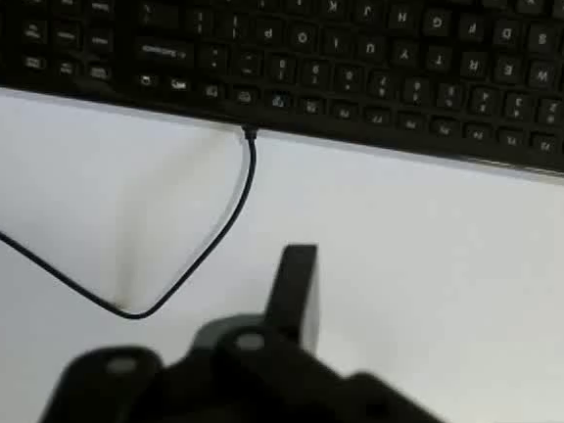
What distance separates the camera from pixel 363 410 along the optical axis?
92mm

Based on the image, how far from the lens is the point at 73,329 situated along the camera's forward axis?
523 mm

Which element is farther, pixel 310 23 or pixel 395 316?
pixel 395 316

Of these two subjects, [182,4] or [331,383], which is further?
[182,4]

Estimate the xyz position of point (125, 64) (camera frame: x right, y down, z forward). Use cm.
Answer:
(-8.7, -8.4, 41.9)

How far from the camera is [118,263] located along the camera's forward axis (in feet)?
1.624

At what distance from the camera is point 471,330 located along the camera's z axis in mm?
464

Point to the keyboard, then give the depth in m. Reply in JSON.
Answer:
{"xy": [278, 6], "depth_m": 0.391}

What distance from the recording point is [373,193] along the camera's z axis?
0.439 metres

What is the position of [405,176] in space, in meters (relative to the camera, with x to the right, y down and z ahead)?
(0.075, -0.021, 0.431)

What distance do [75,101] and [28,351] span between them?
0.192 m

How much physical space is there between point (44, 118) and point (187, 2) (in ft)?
0.414

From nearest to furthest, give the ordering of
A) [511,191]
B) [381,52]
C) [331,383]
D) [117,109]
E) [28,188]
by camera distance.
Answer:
[331,383] < [381,52] < [511,191] < [117,109] < [28,188]

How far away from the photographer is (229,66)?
1.339 ft

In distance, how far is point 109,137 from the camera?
0.461 metres

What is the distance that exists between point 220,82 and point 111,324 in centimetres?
20.0

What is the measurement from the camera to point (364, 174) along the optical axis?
43.6 centimetres

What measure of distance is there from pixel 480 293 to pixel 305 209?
0.408ft
